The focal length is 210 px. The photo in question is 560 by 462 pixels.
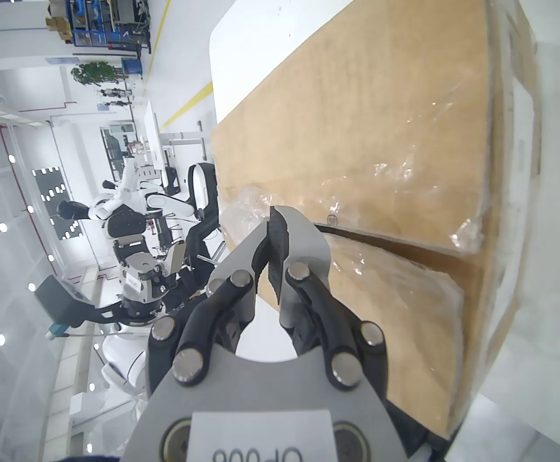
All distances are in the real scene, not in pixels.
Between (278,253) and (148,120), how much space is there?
2.398m

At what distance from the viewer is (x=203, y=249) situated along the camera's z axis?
2.098 metres

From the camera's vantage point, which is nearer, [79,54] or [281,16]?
[281,16]

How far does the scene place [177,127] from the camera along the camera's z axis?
3481 mm

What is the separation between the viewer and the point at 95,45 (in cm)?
413.2

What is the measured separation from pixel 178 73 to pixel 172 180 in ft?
6.638

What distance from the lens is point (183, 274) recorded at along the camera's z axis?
190.0cm

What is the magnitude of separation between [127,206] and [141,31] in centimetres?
423.6

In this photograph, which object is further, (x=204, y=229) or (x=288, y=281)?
(x=204, y=229)

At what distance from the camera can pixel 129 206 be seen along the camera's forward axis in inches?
70.92

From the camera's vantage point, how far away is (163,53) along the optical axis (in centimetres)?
322.2

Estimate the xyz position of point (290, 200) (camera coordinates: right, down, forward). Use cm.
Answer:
(1.3, -1.8, 16.6)

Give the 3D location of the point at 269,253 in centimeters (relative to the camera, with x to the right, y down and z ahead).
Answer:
(-0.2, 1.7, 11.3)

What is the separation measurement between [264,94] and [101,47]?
22.438 ft

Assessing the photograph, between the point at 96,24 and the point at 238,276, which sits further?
the point at 96,24

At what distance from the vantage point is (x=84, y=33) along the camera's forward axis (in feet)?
12.684

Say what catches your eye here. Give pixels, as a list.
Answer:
- clear tape [244, 199]

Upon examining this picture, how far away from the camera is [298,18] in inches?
11.88
